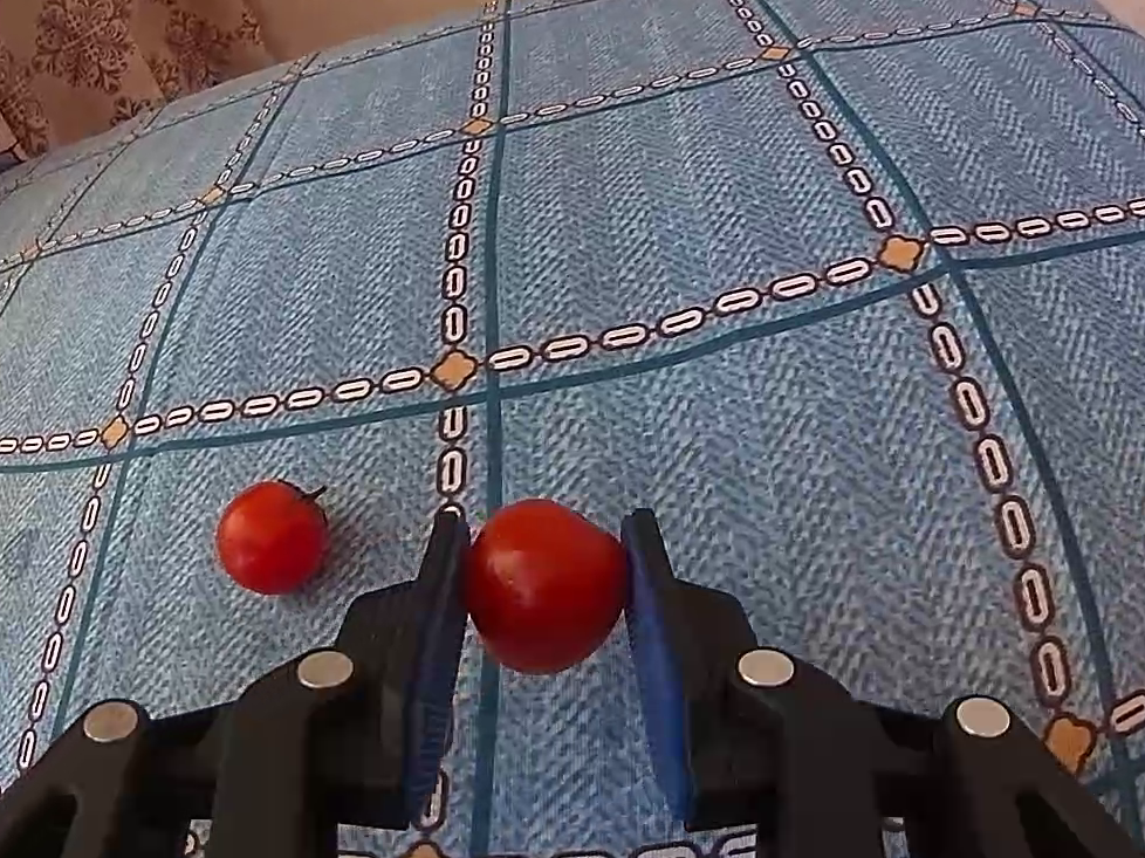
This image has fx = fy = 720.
- Depth check: which is nearer the camera, the blue checked cloth at (971, 355) or the red tomato at (548, 582)?
= red tomato
- will need to grip the red tomato at (548, 582), how wide is it
(in cm) Digits only.
= 2.5
